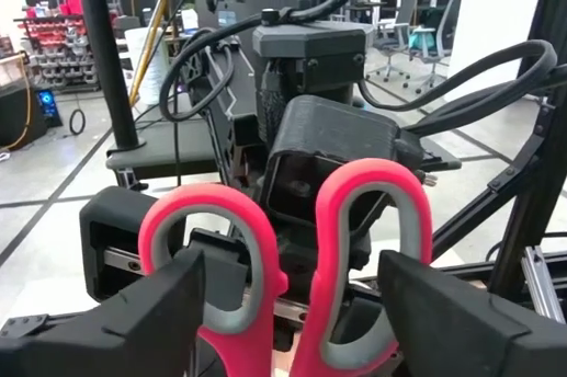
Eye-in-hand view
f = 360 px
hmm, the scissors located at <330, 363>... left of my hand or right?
right

